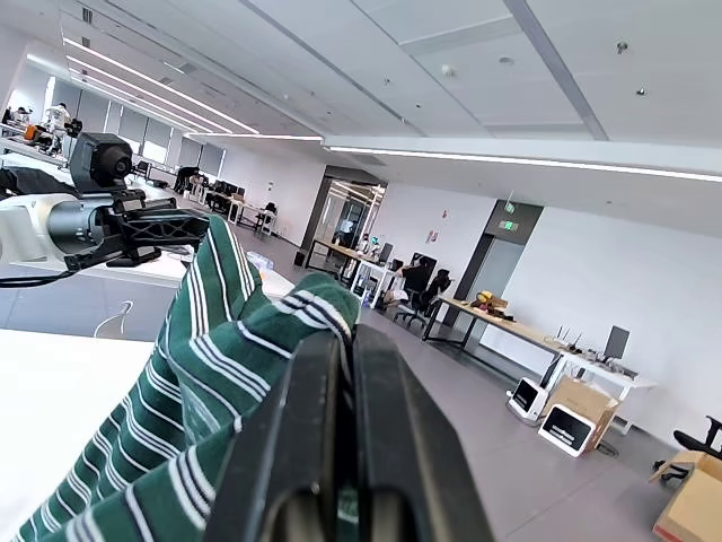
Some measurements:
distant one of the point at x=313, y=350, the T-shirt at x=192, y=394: the T-shirt at x=192, y=394
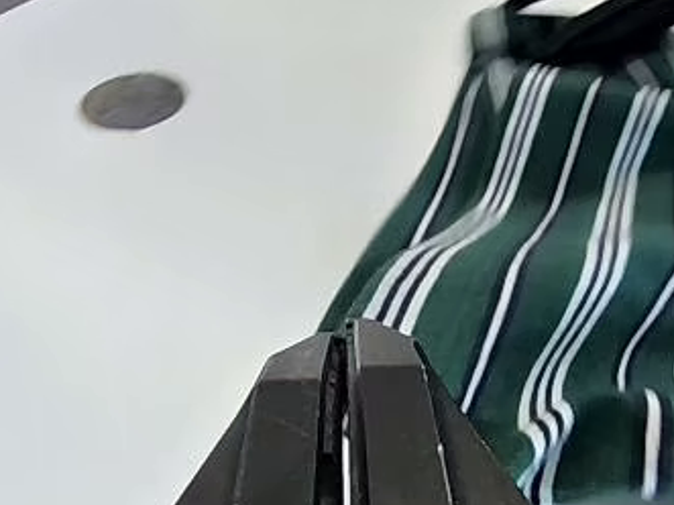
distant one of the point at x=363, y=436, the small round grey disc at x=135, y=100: the small round grey disc at x=135, y=100
